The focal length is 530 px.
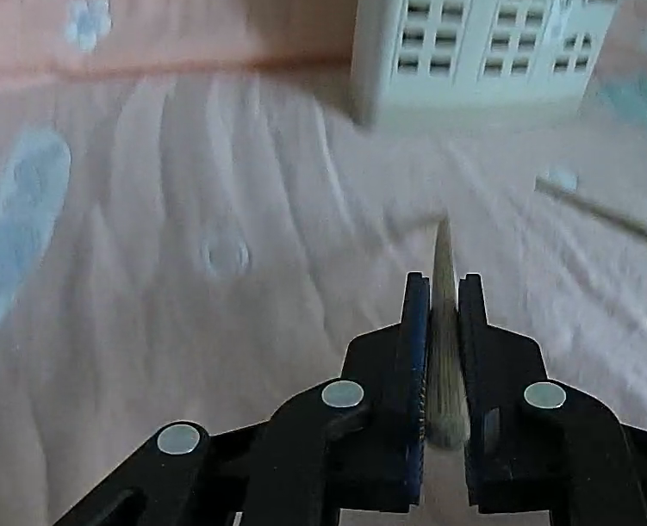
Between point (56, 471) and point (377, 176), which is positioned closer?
point (56, 471)

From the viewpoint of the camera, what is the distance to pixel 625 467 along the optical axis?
0.058 m

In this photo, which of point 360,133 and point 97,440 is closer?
point 97,440

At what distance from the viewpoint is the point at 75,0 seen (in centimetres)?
35.0

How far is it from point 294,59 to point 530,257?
24.7 centimetres

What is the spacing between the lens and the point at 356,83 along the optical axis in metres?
0.360

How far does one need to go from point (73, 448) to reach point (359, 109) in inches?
11.01

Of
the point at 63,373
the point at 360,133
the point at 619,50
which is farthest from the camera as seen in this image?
the point at 619,50

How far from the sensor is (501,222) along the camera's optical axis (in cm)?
29.9

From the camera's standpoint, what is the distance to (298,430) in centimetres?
7.6

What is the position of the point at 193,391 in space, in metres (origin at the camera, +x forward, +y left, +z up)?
(0.221, 0.057, -0.056)

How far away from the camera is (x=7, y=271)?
0.840 feet

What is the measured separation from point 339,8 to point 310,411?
379mm

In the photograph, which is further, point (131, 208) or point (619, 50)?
point (619, 50)

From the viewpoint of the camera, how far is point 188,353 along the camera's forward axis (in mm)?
233

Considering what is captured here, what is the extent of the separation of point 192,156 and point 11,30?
20.4cm

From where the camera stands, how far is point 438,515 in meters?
0.187

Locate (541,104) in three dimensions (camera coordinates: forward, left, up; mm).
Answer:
(365, -164, 119)

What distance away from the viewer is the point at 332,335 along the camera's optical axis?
24.4 cm

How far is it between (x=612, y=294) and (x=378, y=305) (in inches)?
5.10

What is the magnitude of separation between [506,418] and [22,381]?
22.0 cm

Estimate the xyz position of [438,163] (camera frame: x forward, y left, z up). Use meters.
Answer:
(0.335, -0.075, 0.064)

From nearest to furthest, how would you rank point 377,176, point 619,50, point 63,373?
point 63,373 < point 377,176 < point 619,50
